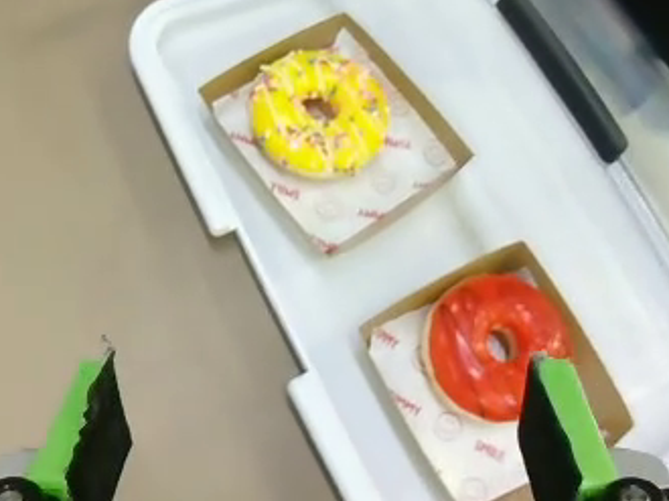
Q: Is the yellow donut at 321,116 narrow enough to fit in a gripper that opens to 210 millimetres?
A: yep
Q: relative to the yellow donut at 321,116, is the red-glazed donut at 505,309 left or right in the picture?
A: right
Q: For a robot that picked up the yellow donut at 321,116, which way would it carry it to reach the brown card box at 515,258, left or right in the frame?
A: right
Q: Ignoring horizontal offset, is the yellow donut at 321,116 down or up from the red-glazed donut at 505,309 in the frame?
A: up
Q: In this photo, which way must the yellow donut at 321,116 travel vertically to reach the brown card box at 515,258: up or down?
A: down
